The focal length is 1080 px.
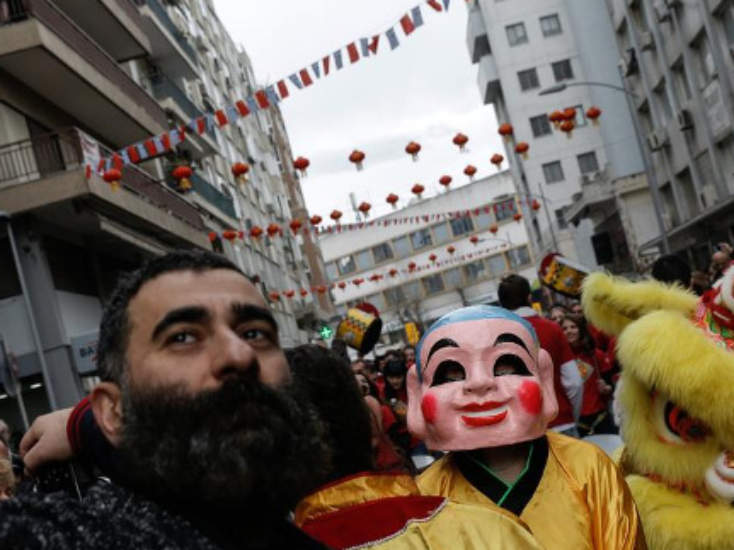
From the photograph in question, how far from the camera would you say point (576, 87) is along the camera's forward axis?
1970 inches

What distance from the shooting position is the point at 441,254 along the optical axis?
73.4m

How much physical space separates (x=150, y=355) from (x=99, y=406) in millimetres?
173

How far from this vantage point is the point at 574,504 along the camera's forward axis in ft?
10.6

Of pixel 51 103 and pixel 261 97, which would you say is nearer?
pixel 261 97

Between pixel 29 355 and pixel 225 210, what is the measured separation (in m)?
19.8

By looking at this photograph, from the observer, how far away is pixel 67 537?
4.42ft

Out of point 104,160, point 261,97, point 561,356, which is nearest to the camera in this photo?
point 561,356

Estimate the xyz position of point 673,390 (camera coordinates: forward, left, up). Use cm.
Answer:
(360, -103, -39)

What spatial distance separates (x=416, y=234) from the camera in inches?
2887

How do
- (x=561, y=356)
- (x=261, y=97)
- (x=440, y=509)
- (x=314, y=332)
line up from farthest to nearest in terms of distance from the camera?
(x=314, y=332)
(x=261, y=97)
(x=561, y=356)
(x=440, y=509)

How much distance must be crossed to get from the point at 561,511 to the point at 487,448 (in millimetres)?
351

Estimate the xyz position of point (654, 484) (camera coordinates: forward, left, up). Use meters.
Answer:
(3.79, -1.02, -0.74)

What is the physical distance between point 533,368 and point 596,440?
1566mm

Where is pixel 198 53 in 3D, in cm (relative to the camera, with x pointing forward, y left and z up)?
(4519, 693, 907)

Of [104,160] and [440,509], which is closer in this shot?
[440,509]

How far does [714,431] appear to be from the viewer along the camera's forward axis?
3649 mm

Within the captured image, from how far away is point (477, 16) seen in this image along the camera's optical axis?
53608 millimetres

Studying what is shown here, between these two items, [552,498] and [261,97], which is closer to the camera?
[552,498]

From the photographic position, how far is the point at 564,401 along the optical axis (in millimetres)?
5523

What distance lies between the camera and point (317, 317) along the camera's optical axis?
59.3 metres

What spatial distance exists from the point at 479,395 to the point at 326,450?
1.52 meters

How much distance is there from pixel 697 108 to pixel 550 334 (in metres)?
24.7
